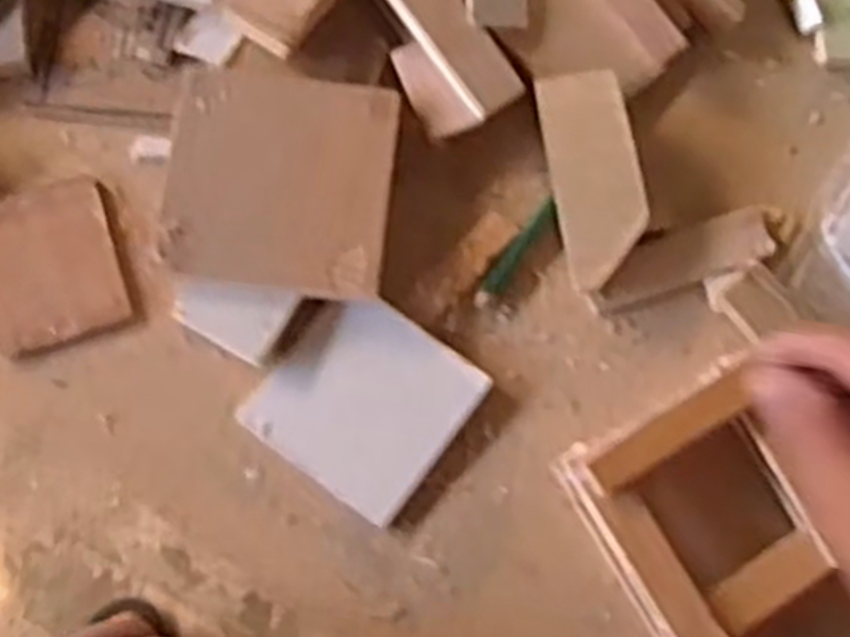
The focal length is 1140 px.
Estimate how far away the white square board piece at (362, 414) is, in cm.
51.2
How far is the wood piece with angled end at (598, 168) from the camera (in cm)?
53.1
